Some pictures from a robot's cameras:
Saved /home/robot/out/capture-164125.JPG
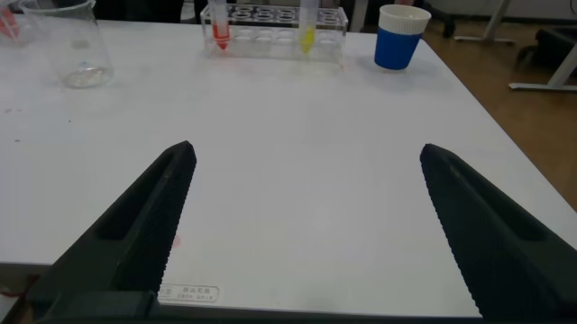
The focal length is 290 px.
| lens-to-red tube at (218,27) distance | 19.1in |
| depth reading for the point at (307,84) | 18.1in |
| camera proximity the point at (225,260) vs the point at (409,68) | the point at (225,260) |
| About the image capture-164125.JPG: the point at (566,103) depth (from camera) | 75.6in |
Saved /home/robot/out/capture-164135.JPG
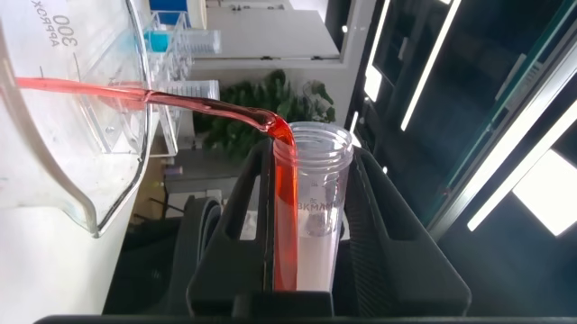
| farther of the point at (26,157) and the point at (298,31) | the point at (298,31) |
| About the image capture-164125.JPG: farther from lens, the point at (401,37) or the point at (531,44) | the point at (531,44) |
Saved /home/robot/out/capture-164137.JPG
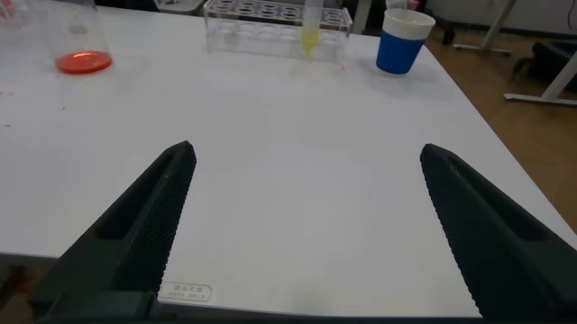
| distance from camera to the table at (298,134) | 14.2in |
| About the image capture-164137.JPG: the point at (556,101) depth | 79.9in |
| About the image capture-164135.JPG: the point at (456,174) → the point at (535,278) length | 49.1in |
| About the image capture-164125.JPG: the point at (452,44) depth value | 100.7in |
